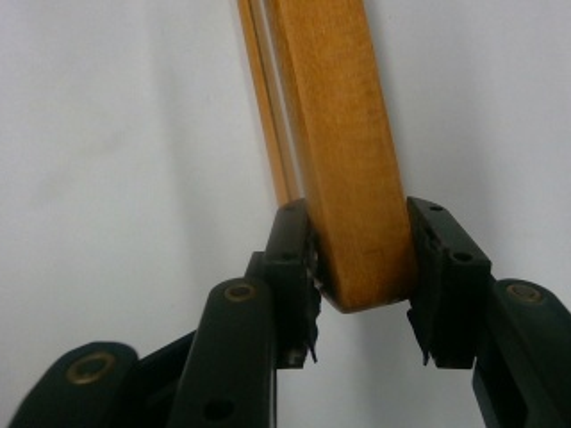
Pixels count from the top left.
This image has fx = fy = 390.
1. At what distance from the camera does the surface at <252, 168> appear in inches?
roughly 8.0 in
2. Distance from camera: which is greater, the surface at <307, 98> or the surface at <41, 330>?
the surface at <41, 330>
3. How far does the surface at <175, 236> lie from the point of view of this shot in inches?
roughly 7.9 in
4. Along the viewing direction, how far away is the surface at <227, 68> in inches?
roughly 8.1 in
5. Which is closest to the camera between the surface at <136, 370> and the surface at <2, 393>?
the surface at <136, 370>
